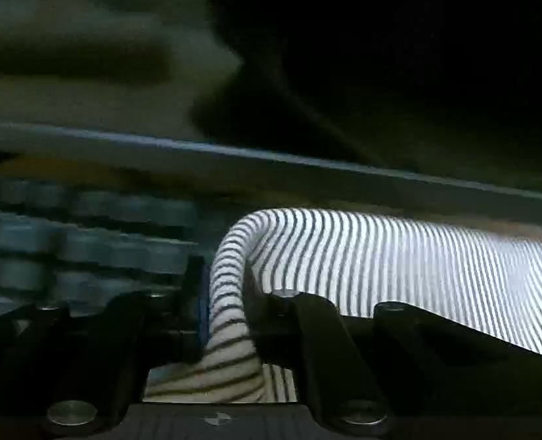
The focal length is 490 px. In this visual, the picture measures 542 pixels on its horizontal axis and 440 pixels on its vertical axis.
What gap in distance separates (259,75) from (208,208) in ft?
0.268

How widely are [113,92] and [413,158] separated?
12.7 centimetres

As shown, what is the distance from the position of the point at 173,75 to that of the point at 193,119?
21 millimetres

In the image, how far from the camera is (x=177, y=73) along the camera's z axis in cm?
18.1

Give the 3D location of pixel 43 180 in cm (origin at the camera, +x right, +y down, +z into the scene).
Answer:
(-11.9, -1.8, 23.7)

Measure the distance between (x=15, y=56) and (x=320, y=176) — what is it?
0.140 m

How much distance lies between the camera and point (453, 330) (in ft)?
0.290

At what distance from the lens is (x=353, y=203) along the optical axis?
0.714 feet

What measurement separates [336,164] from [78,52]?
115mm

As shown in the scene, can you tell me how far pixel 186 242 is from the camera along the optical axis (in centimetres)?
22.9

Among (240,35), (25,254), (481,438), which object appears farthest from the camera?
(25,254)

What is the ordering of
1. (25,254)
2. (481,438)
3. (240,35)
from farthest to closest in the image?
(25,254), (240,35), (481,438)

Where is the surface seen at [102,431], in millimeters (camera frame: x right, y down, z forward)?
(-22, 29, 60)

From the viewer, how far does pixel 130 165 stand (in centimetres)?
21.0

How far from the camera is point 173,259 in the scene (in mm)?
224

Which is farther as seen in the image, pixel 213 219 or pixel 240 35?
pixel 213 219

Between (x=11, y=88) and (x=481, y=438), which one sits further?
(x=11, y=88)

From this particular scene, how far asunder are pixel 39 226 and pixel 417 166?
0.584ft

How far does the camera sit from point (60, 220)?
0.226m

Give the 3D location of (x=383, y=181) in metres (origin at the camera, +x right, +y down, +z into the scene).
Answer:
(0.048, -0.015, 0.205)

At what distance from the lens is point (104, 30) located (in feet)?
0.557

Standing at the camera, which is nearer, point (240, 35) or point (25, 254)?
point (240, 35)

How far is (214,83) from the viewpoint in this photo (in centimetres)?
18.3
